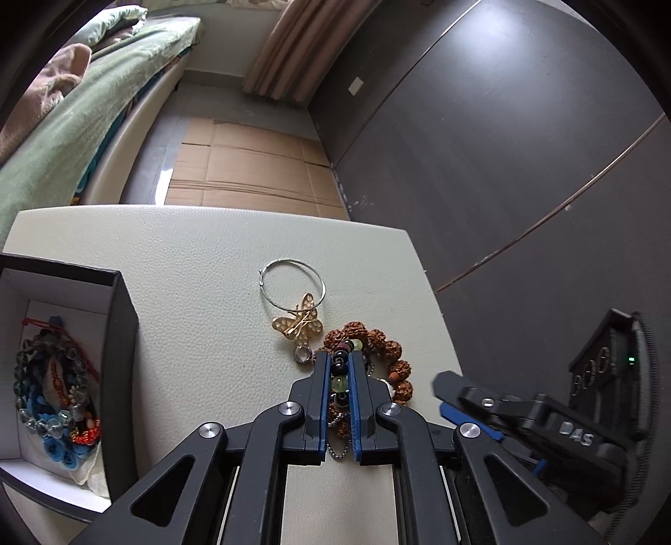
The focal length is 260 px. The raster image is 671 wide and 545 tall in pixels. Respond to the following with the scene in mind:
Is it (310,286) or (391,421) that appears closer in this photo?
(391,421)

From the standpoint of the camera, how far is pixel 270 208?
0.815m

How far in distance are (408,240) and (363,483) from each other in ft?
0.857

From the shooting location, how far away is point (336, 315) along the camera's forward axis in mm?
203

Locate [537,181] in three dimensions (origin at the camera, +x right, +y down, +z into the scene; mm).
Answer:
(442, -243, 404)

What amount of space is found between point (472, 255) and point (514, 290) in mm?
143

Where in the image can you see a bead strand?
(340, 363)

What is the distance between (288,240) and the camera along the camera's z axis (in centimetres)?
21.4

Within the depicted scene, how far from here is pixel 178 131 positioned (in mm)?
755

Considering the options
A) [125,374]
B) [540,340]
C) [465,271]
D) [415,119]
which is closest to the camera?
[125,374]

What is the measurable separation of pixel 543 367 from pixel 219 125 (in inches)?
55.37

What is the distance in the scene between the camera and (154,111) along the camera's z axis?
1.852ft

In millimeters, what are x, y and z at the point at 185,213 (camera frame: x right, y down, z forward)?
(-121, -63, 173)

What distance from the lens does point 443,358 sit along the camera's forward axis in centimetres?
23.9

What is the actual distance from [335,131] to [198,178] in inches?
27.40

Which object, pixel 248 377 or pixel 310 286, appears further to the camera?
pixel 310 286

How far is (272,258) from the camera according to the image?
19.8 cm

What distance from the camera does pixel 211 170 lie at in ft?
2.491
